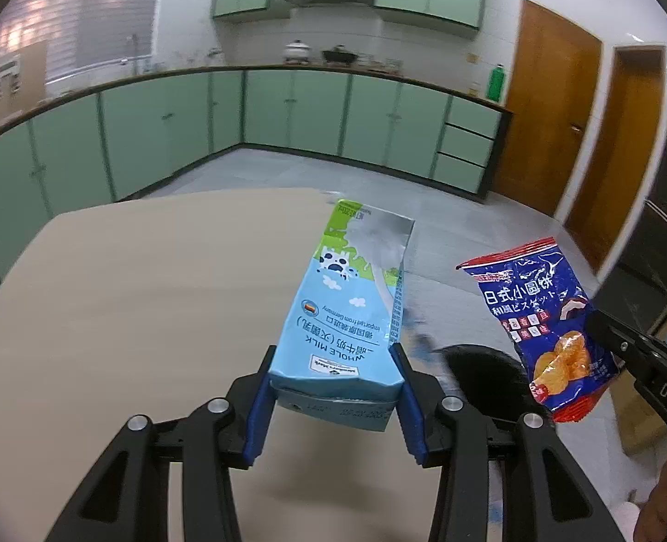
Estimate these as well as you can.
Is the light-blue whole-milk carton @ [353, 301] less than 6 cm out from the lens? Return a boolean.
false

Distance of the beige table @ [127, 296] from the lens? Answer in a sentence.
The camera is 22.6 cm from the beige table @ [127, 296].

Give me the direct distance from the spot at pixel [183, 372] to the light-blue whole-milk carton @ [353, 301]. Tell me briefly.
Somewhere around 14.5 cm.

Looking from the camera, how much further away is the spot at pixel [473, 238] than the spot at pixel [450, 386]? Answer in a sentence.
That's about 126.2 cm.

